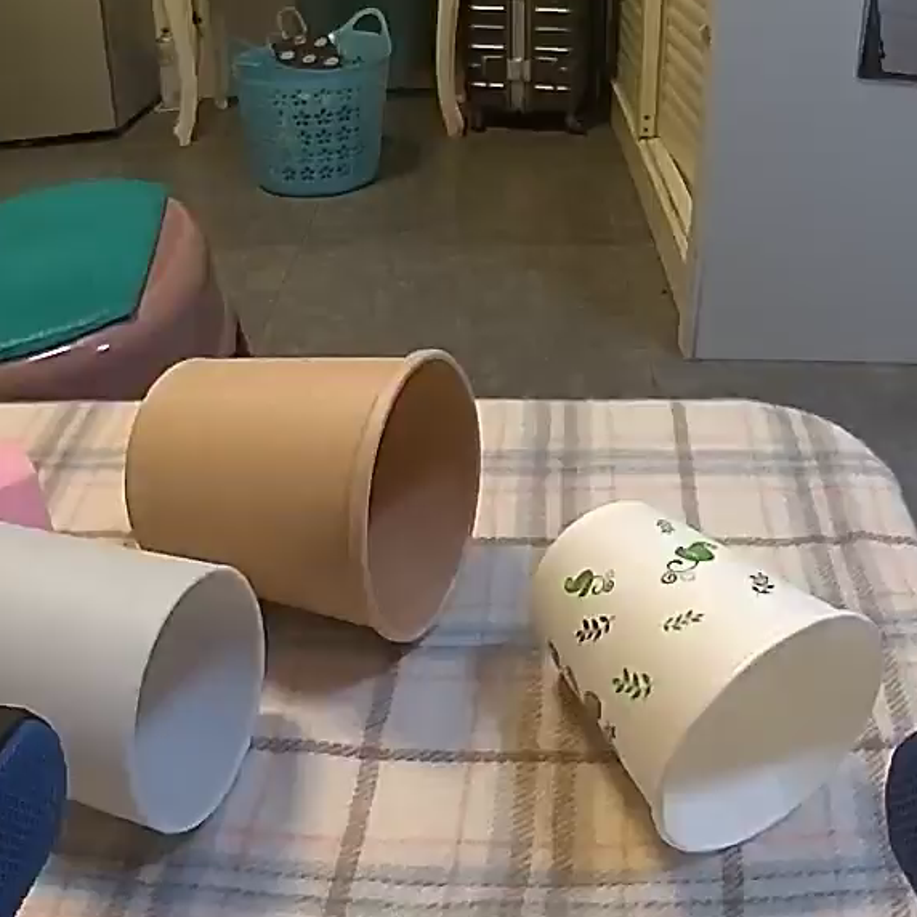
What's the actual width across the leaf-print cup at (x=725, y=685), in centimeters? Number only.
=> 6.0
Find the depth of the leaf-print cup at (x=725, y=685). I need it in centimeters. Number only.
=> 20.4
